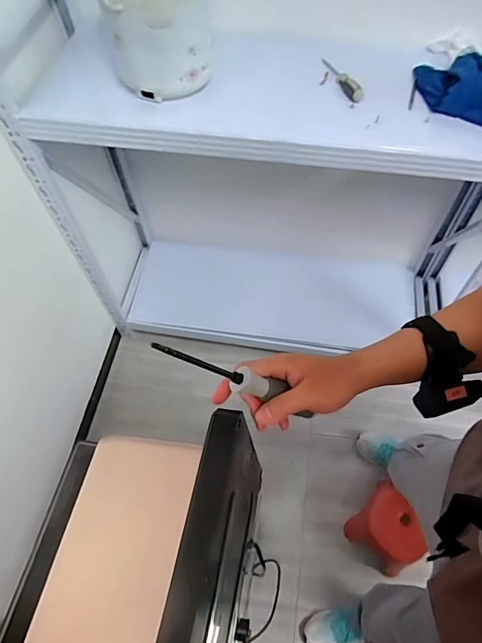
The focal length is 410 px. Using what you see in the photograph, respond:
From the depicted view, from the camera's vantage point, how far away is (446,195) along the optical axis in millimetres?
1376

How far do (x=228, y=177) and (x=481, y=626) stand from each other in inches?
65.25

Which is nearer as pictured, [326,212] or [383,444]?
[383,444]

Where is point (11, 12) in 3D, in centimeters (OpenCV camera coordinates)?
(-57.7, -78.0, 116.0)

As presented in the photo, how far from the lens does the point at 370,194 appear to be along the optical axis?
5.846 feet

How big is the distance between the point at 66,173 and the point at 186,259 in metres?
0.71

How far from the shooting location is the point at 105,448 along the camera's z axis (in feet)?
1.42

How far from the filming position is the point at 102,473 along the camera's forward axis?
42.7cm

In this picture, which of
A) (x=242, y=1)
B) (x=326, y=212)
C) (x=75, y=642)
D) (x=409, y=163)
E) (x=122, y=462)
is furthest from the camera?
(x=326, y=212)

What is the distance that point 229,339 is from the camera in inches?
63.75

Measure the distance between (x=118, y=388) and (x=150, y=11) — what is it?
1.19 m

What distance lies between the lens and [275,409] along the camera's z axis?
394 millimetres

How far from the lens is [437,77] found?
94.9 centimetres

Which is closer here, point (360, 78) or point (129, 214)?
point (360, 78)

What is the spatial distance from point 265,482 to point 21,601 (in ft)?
3.11

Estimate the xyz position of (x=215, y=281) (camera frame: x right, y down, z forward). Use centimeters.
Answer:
(-11.3, -17.9, 192.8)

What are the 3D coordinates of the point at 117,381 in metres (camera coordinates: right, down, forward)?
(-0.478, 0.243, 1.637)

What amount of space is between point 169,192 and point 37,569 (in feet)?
4.83

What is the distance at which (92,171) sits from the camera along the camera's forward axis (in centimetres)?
139.0

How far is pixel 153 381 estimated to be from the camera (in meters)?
1.61

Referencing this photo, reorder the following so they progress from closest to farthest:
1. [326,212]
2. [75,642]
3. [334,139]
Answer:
1. [75,642]
2. [334,139]
3. [326,212]

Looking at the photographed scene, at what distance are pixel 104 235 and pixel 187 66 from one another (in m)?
0.74

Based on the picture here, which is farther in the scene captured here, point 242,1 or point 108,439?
point 242,1
